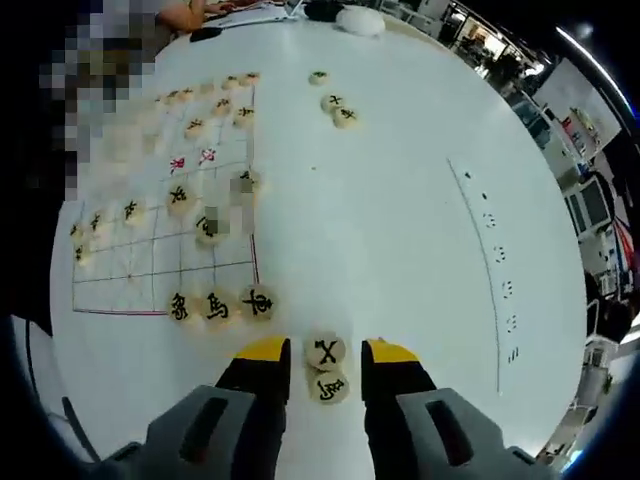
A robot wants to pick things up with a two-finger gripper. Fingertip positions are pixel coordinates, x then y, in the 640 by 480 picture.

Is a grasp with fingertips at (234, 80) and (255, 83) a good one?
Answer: No

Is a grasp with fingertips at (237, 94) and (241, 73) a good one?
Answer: Yes

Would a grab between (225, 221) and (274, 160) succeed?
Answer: No

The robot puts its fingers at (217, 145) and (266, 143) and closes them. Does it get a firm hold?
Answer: No

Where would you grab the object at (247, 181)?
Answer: [[223, 199], [275, 181]]

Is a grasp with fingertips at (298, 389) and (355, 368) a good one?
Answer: Yes

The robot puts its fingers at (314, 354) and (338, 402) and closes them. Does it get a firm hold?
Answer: No

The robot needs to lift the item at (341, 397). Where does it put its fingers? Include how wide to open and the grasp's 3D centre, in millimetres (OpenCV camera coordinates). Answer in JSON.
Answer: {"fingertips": [[296, 382], [357, 367]], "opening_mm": 44, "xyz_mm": [2, 92, 124]}

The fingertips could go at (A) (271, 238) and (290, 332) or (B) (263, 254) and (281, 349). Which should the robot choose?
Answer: B

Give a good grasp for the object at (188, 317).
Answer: [[219, 272], [224, 342]]

